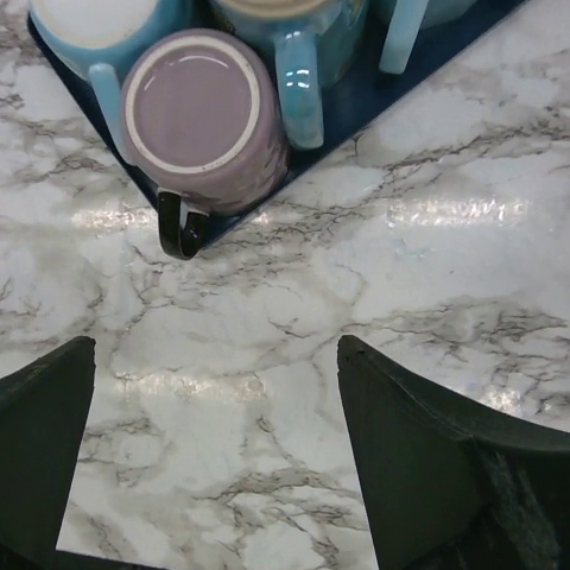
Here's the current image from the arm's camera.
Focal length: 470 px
Edge to edge, how wide is the mug at (202, 130) in inches? Roughly is fine.
3 in.
Depth of the mug at (202, 130) from the viewer in inches? Roughly is fine.
9 in.
From where this photo was taken, how far away is the tray at (366, 92) in inches? Roughly is fine.
12 in.
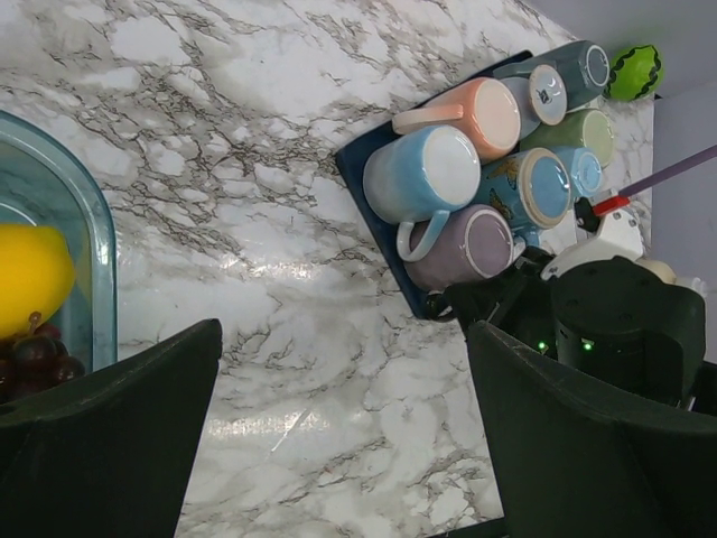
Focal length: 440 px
Depth of the butterfly mug at (527, 185) from the viewer in inches? Roughly is fine.
17 in.
From where this photo was taken, how far away is the tray at (427, 305) in inches? Roughly is fine.
19 in.
